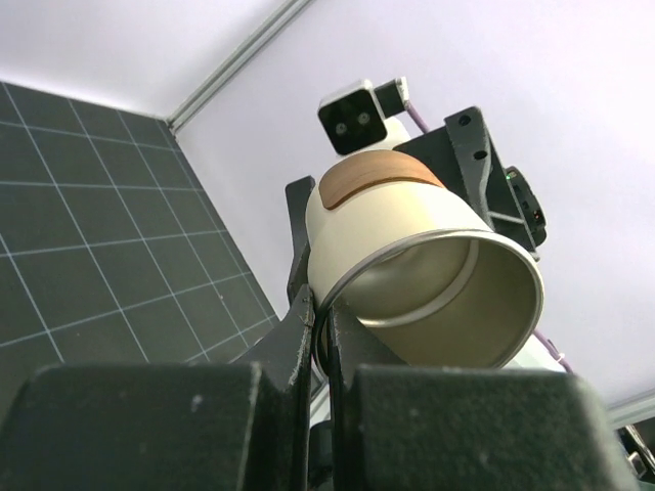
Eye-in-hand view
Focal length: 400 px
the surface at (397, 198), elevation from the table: 462 mm.
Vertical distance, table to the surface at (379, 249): 453 mm.
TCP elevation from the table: 418 mm.
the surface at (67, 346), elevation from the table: 0 mm.
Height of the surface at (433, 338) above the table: 436 mm.
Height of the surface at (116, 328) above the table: 0 mm.
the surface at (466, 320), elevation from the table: 452 mm.
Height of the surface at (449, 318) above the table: 445 mm.
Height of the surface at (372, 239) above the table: 451 mm.
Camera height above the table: 484 mm.
